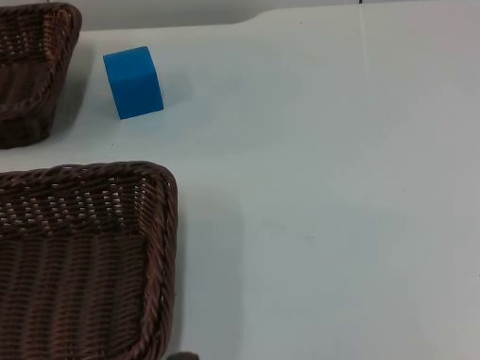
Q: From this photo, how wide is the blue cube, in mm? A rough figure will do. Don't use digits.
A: forty-nine millimetres
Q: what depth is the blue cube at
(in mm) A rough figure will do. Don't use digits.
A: five hundred eighty-nine millimetres
